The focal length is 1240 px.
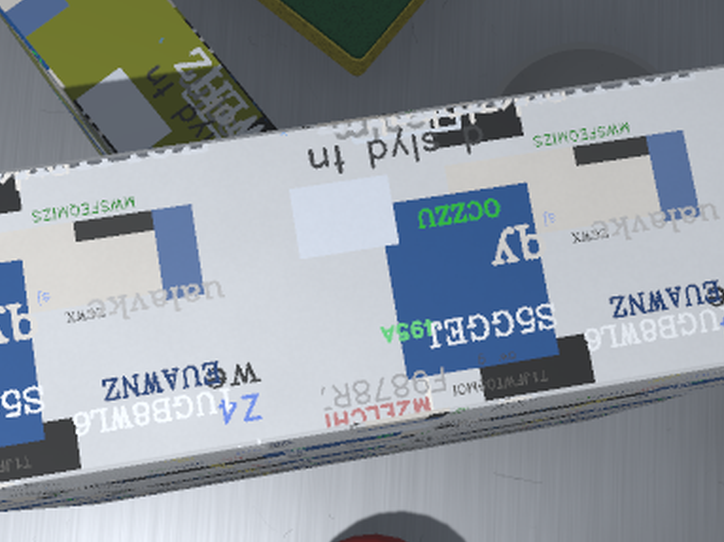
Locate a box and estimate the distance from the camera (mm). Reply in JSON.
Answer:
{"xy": [303, 293], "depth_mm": 208}

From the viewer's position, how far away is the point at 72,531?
493 mm

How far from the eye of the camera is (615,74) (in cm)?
51.1

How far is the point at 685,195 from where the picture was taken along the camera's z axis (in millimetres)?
213

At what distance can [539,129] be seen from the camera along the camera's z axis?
0.702 feet

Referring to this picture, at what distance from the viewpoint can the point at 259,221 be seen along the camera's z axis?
0.210 metres

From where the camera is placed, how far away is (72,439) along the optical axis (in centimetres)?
20.4
